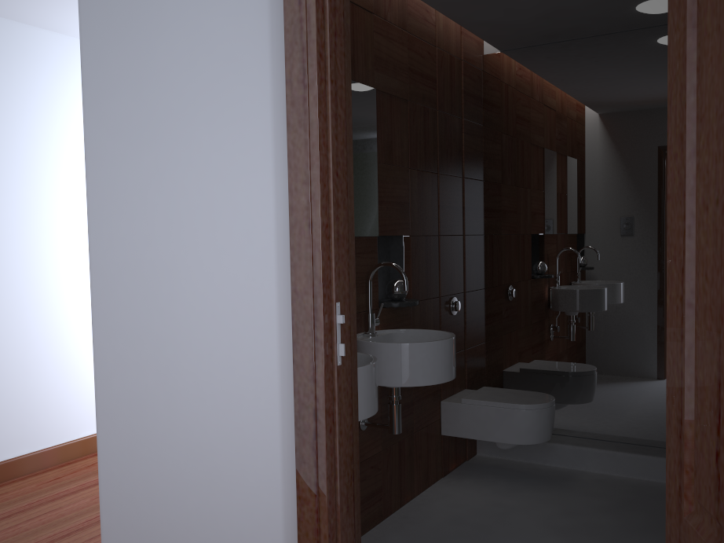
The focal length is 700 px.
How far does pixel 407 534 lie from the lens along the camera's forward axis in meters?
2.95

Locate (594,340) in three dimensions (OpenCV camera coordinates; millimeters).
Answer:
(1277, 379, 3800)

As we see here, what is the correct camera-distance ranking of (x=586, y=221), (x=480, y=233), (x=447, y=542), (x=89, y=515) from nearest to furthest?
(x=447, y=542)
(x=89, y=515)
(x=586, y=221)
(x=480, y=233)

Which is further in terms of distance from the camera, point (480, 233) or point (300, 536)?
point (480, 233)

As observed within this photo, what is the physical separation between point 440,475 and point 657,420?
1.18 m

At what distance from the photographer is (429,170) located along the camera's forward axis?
3.48 m

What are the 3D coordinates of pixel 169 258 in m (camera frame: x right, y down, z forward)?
(-0.49, -0.03, 1.77)

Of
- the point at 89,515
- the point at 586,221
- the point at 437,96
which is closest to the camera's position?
the point at 89,515

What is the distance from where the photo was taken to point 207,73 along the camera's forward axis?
167 centimetres

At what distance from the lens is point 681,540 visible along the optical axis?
3.48ft

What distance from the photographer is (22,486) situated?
365 centimetres

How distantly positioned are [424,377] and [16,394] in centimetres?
244

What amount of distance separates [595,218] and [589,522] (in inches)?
62.8

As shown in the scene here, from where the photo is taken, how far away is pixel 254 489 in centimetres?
166

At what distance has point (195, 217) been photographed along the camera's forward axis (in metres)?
1.72

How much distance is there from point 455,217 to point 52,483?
8.42 ft

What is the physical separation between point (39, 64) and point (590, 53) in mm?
3031

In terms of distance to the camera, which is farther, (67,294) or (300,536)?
(67,294)

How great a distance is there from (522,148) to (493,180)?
245mm

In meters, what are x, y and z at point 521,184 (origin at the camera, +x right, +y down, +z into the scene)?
(0.91, -0.50, 3.97)

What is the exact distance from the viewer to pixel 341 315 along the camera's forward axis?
1.50 m

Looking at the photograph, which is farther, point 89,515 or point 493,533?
point 89,515

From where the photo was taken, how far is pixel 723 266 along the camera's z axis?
0.90m
